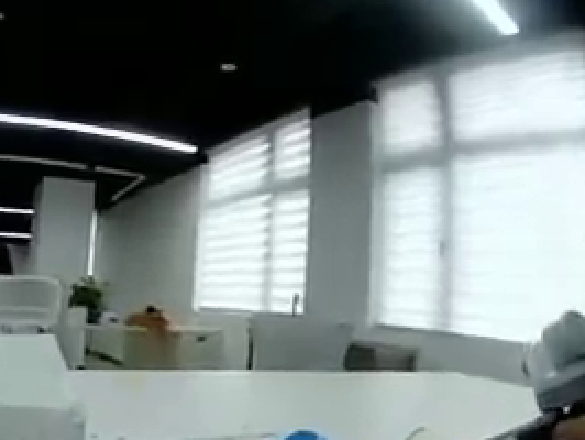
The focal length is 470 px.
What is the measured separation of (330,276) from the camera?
3.58m

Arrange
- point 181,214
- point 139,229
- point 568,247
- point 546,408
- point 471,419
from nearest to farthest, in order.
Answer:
1. point 546,408
2. point 471,419
3. point 568,247
4. point 181,214
5. point 139,229

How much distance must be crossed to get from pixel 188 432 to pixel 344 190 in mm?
3177

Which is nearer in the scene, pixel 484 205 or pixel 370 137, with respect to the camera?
pixel 484 205

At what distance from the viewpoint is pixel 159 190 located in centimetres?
585.3

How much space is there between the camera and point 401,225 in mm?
3232

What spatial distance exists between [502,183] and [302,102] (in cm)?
214.2

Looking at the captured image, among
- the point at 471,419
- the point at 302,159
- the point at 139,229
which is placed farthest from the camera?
the point at 139,229

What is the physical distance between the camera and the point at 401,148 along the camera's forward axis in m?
3.34

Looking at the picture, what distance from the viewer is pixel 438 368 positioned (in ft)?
8.89

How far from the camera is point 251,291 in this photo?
4310mm

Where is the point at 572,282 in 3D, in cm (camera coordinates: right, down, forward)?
(154.0, 19.6, 220.7)

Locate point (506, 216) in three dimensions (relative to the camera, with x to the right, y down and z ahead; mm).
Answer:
(1294, -106, 2624)

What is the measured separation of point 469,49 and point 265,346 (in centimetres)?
247.4

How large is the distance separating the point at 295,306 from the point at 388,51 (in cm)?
225.8

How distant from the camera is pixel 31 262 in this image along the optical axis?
5212 millimetres

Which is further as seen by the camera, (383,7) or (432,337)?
(383,7)

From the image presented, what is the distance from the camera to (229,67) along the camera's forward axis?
13.626 feet

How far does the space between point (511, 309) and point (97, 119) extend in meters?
4.36

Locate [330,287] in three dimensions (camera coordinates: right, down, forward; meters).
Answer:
(0.296, 0.501, 3.565)

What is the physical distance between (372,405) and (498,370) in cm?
184.1

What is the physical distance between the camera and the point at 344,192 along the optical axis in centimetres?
365.2
